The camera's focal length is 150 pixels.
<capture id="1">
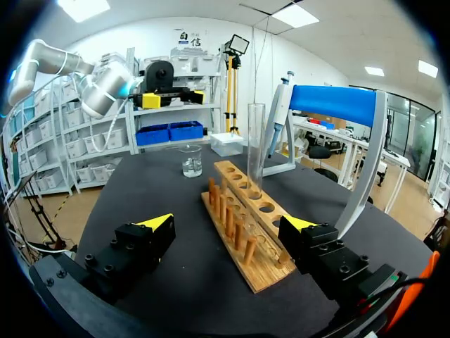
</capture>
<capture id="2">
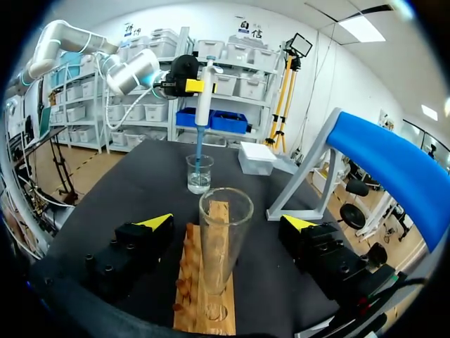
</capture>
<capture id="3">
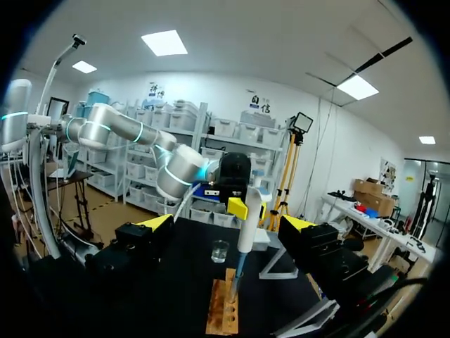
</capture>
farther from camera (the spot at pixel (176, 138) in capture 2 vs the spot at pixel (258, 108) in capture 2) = spot at pixel (258, 108) in capture 2
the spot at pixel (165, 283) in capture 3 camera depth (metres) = 0.335
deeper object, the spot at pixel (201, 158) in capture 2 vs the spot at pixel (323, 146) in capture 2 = spot at pixel (201, 158) in capture 2
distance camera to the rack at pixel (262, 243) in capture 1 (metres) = 0.204
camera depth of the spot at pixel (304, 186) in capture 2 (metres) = 0.466
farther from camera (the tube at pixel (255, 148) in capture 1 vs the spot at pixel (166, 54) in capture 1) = spot at pixel (166, 54) in capture 1
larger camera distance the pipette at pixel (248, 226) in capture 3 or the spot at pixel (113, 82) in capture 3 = spot at pixel (113, 82) in capture 3
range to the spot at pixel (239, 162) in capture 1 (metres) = 0.537
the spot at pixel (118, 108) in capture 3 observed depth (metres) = 1.960
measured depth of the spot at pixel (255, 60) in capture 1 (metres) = 2.229
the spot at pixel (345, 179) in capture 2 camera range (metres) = 2.324
